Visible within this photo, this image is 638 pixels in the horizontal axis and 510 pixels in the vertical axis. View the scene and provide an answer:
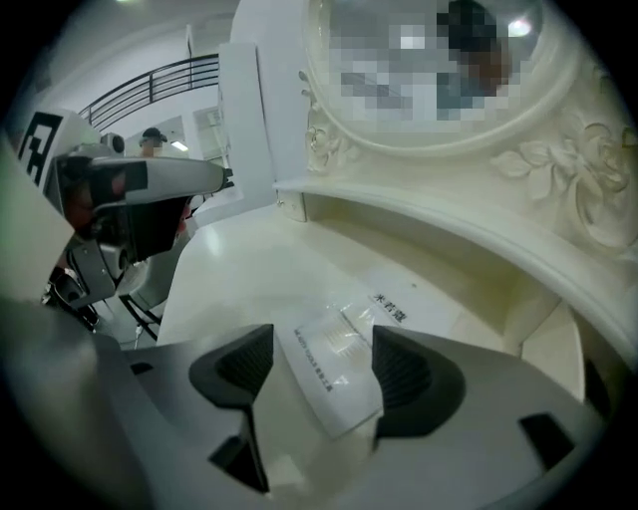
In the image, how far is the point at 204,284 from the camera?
0.618ft

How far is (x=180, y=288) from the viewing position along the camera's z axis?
7.18 inches

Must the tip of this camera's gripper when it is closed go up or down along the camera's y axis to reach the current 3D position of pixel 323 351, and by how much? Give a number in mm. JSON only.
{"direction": "down", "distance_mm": 27}

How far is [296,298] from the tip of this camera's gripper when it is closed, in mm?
53

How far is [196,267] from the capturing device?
23.0 cm

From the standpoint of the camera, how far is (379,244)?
232 mm

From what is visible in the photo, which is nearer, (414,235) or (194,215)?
(414,235)

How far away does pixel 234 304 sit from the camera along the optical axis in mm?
155

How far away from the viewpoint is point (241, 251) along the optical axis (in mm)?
263

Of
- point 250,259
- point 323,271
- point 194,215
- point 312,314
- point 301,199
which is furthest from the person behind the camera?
point 194,215

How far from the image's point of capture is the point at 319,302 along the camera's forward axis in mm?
149

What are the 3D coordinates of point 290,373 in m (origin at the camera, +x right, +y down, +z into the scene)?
(-0.021, 0.092, 0.092)

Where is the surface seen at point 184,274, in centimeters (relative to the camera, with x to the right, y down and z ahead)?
(-23.7, 4.4, 21.3)

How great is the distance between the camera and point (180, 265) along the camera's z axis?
0.796ft

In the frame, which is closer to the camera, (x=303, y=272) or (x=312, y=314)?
(x=312, y=314)

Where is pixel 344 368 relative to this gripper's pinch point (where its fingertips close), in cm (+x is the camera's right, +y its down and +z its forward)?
(2.6, 3.4, -1.4)

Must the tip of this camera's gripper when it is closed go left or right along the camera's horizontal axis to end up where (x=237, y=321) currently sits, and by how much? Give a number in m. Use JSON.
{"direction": "left", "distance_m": 0.076}

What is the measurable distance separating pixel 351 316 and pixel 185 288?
239 millimetres

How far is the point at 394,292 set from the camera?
0.147 meters

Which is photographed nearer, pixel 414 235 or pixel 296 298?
pixel 296 298

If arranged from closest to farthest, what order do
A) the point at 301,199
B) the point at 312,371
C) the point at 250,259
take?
the point at 312,371, the point at 250,259, the point at 301,199

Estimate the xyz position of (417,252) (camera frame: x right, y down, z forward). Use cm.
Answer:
(14.7, 0.4, 20.0)

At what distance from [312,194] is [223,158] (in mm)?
4088

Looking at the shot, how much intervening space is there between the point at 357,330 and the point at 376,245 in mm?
149

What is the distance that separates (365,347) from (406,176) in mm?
243

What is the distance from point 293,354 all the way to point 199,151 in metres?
3.471

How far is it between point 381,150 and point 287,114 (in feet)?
1.889
